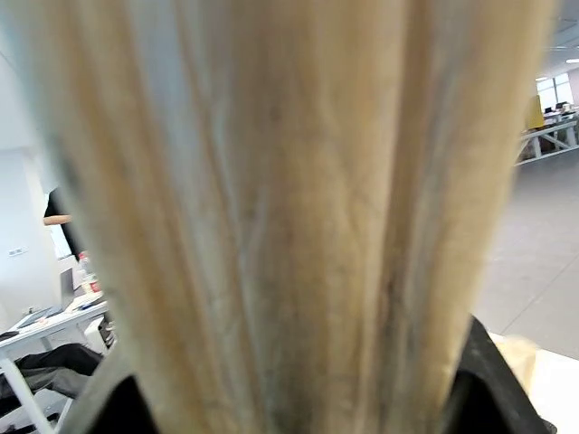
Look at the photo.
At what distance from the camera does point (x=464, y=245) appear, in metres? I'd say 0.049 m.
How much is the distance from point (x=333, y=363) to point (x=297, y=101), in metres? I'd say 0.048 m.
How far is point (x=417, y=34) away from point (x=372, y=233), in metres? It's about 0.030 m.
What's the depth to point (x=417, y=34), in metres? About 0.040 m from the camera.
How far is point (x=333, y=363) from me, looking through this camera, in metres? 0.055 m or so.
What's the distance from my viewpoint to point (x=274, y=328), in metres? Somewhere near 0.052 m.
